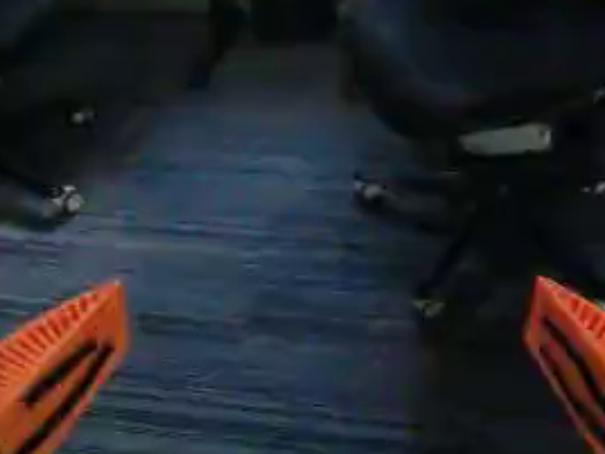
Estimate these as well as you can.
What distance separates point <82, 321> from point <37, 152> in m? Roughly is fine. Around 1.6 meters.
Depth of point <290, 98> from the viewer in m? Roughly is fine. Around 1.7 meters.
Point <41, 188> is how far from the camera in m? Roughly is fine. Around 1.4 meters.
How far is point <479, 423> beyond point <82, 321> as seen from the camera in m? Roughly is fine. Around 0.8 meters.
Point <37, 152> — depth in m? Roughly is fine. Around 1.5 meters.
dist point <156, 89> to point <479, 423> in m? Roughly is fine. Around 1.4 meters.
